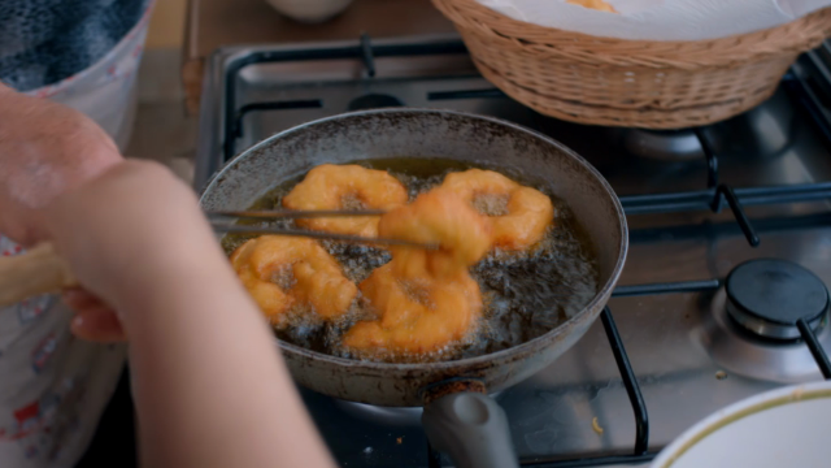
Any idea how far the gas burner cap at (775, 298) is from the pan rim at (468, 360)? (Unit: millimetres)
245 millimetres
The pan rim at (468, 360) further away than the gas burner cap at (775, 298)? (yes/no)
no
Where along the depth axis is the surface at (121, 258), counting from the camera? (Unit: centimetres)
46.4 centimetres
